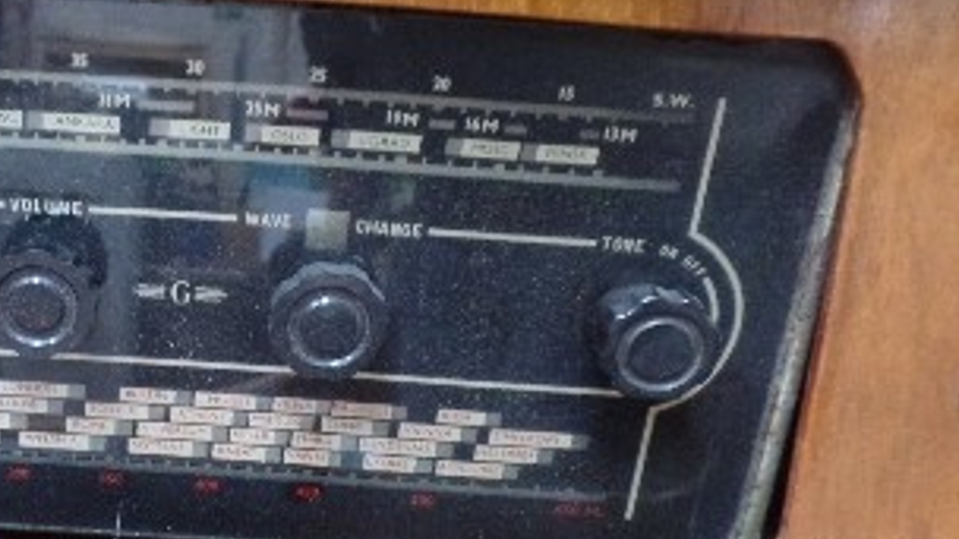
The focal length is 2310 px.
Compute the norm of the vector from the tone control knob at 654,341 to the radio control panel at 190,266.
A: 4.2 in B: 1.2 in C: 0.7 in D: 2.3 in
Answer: A
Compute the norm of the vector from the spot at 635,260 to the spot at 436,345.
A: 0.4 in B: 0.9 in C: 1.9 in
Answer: C
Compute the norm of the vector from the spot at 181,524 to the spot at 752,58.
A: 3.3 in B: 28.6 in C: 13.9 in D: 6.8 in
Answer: D
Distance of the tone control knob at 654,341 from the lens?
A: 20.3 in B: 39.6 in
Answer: A
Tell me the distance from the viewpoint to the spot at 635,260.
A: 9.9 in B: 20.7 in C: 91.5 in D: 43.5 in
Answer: B
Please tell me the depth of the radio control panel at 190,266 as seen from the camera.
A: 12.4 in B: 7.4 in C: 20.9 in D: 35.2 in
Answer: C
